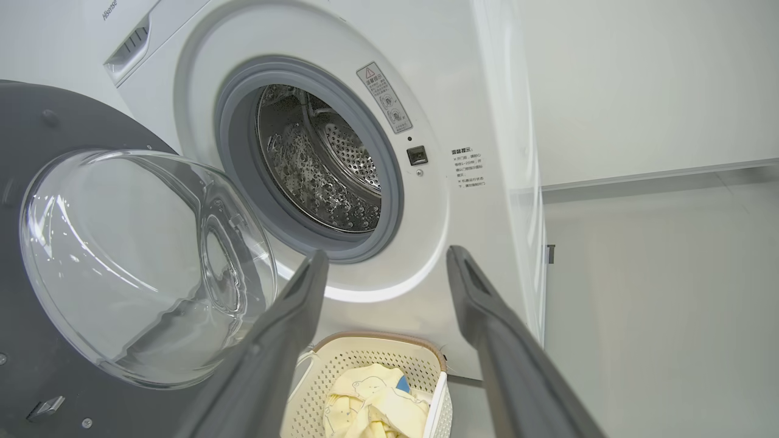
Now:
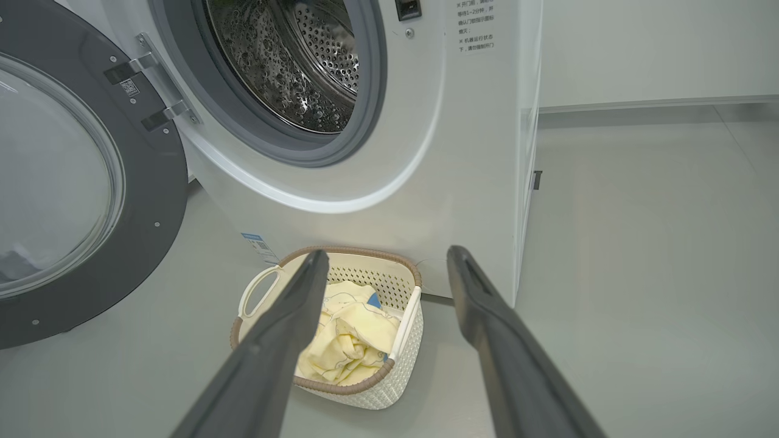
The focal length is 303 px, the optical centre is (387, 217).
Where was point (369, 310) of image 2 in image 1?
[399, 395]
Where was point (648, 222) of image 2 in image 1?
[661, 293]
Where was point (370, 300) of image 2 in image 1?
[399, 385]
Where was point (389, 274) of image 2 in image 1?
[415, 357]
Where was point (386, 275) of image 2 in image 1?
[413, 358]
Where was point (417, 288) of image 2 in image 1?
[444, 373]
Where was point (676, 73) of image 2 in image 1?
[666, 149]
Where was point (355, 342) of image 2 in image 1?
[387, 429]
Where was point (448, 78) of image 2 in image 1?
[453, 204]
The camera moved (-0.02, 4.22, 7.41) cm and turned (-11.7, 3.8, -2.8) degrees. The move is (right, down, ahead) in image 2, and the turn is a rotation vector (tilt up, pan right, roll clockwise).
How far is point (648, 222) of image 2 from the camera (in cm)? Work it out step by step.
In image 1: (661, 293)
Lens distortion: too large to triangulate
Depth by eye ≈ 56.1 cm
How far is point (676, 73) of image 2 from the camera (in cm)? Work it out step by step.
In image 1: (666, 149)
Lens distortion: too large to triangulate
Depth by eye ≈ 67.0 cm
